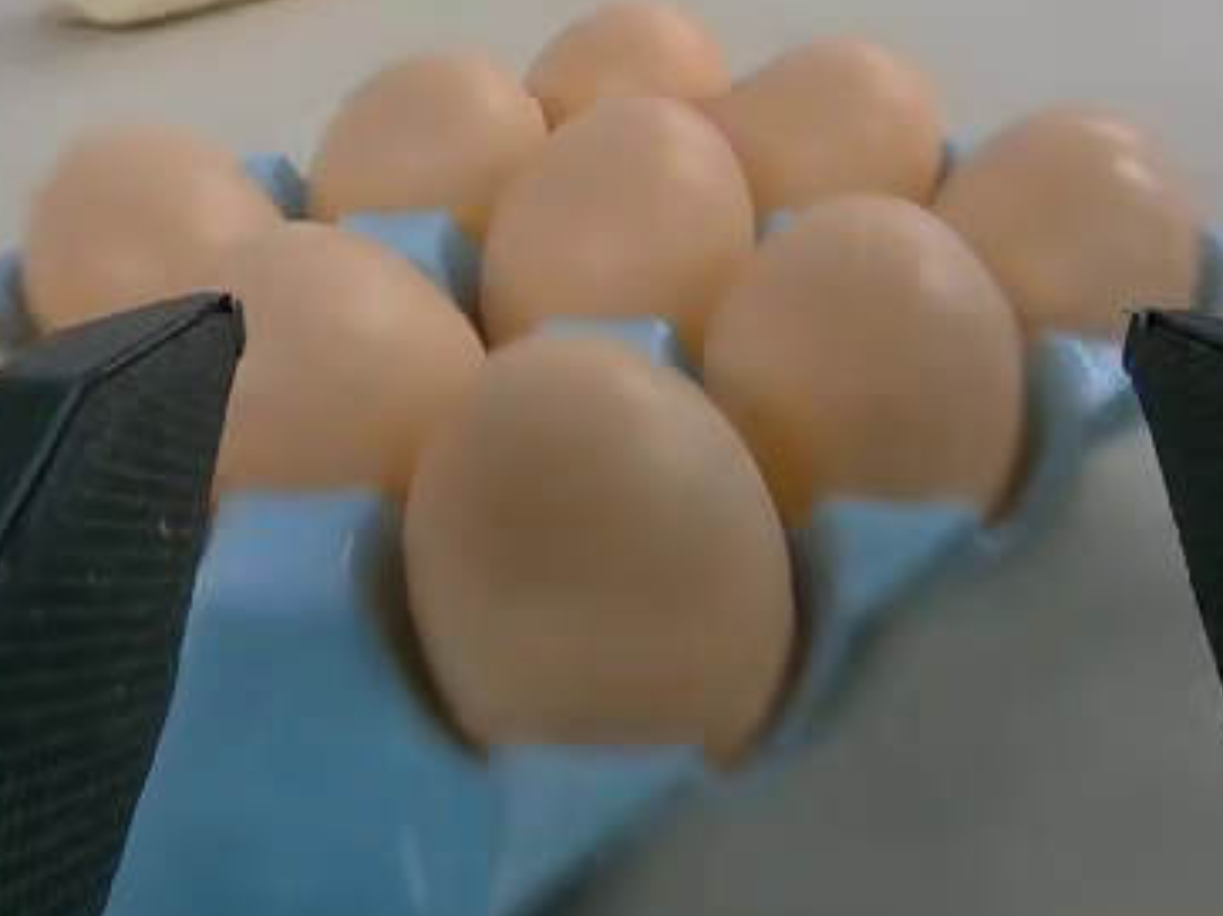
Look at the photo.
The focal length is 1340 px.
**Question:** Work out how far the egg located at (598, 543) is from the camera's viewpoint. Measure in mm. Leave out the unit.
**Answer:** 134

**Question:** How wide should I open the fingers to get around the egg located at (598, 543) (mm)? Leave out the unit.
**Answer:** 42

